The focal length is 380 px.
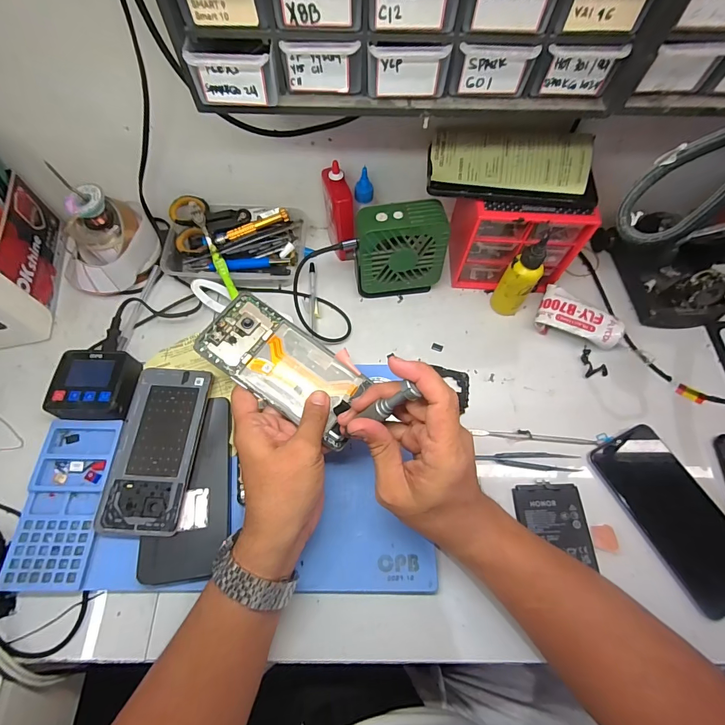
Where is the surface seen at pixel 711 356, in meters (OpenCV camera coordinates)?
(0.417, -0.007, 0.452)

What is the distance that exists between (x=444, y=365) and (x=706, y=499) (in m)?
0.281

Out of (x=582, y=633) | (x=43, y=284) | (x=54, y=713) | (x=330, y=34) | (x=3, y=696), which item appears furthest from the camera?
(x=43, y=284)

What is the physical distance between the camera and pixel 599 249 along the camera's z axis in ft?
1.679

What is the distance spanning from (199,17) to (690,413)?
561 mm

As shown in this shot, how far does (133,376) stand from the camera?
395 mm

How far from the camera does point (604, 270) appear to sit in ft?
1.641

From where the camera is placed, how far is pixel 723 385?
43.7 cm

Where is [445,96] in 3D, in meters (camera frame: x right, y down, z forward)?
(0.058, -0.184, 0.262)

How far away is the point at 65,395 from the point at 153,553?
0.179 m

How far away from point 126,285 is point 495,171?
432mm

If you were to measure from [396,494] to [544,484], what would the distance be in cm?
18.8

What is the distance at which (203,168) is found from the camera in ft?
1.458

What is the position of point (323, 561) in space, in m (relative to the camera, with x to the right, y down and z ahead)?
(-0.035, 0.181, 0.343)

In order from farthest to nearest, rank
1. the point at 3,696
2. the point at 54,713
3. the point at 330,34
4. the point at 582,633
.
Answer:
1. the point at 54,713
2. the point at 3,696
3. the point at 582,633
4. the point at 330,34

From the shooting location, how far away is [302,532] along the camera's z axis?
0.970 ft

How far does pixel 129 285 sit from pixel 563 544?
546 mm

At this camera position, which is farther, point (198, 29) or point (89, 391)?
point (89, 391)

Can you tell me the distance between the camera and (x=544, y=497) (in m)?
0.374

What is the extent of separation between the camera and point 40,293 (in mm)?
441

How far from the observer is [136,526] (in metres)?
0.338

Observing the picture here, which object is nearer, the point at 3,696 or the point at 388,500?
the point at 388,500

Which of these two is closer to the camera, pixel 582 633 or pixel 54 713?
pixel 582 633
